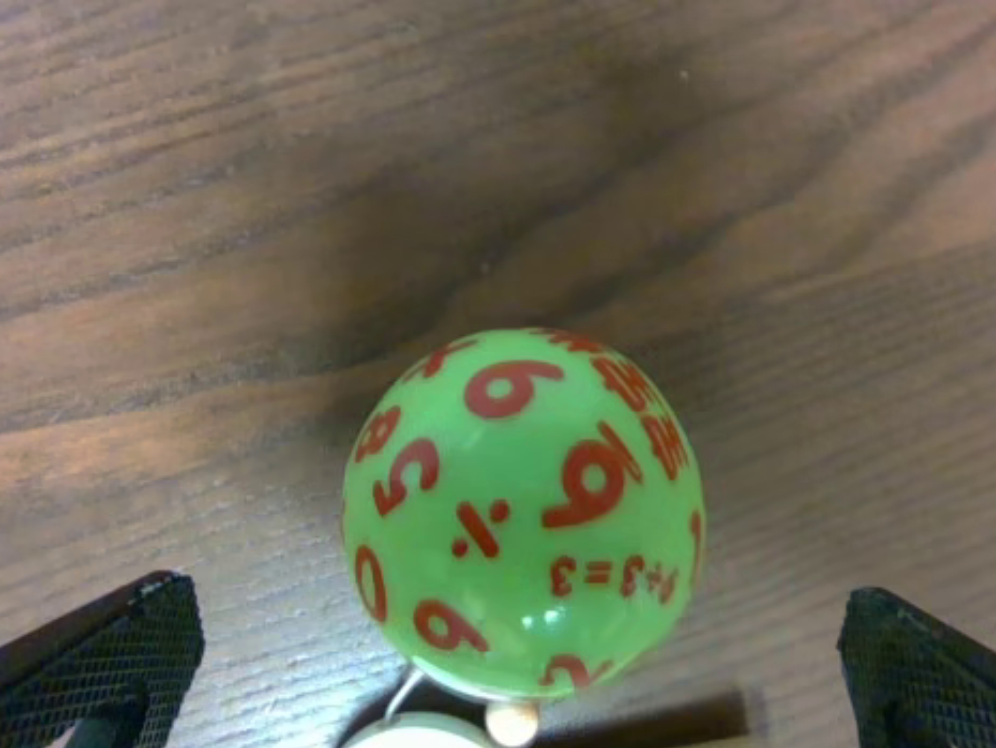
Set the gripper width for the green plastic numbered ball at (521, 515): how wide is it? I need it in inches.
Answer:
~2.3 in
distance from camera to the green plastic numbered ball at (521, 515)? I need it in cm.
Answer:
~9.8 cm
